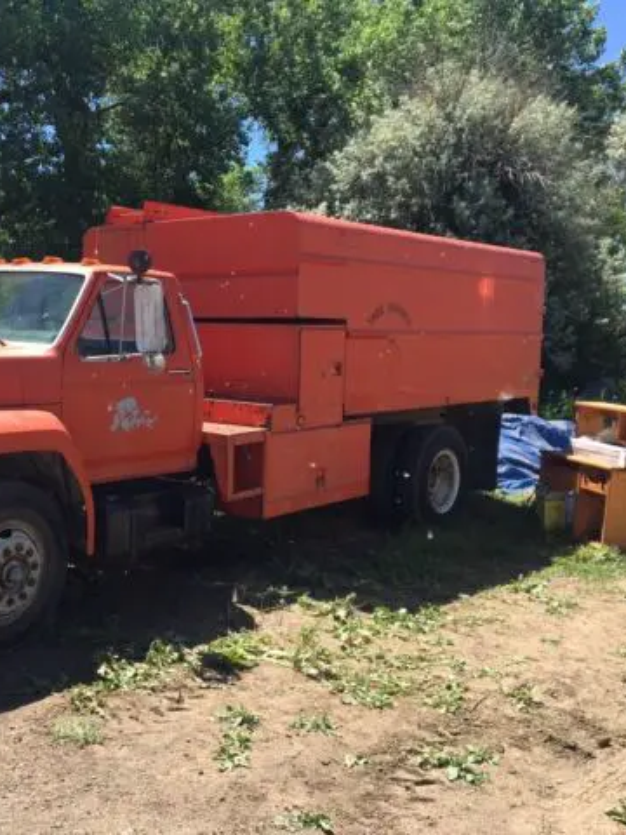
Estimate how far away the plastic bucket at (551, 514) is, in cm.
903.1
